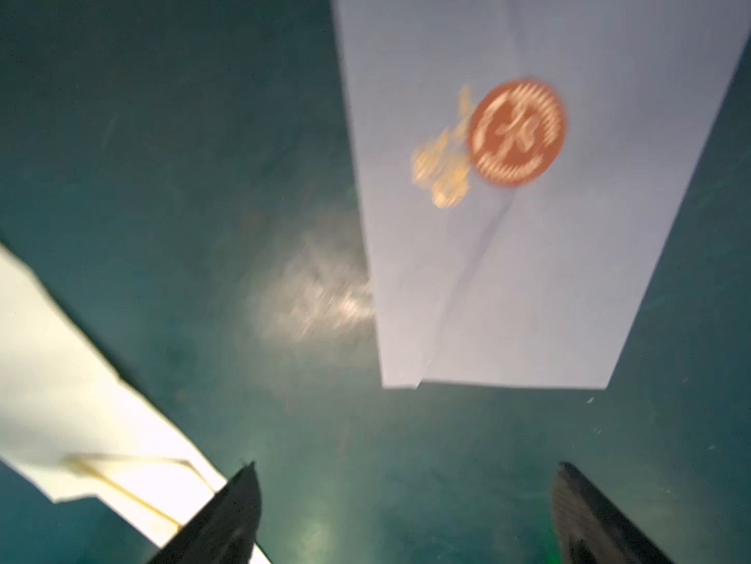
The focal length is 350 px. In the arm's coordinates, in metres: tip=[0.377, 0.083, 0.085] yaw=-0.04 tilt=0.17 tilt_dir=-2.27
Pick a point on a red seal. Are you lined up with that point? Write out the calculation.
Red seal: pixel (517, 132)
Spot straight below the gripper: (419, 311)
Gap right in the image ≈ 0.028 m
Gap up in the image ≈ 0.071 m
Image right, in the arm's axes = (cos(yaw), sin(yaw)) = (cos(-0.04), sin(-0.04)) = (0.999, -0.040)
Image up, in the arm's axes = (-sin(yaw), cos(yaw)) = (0.040, 0.999)
Move = gap right * image right + gap up * image up = 0.028 * (0.999, -0.040) + 0.071 * (0.040, 0.999) = (0.031, 0.070) m
Goal = tip + move = (0.377, 0.083) + (0.031, 0.070) = (0.408, 0.153) m
Distance to move = sqrt(0.031^2 + 0.070^2) = 0.077 m
Lined up (within 0.02 m)? 0.077 >= 0.02, so no
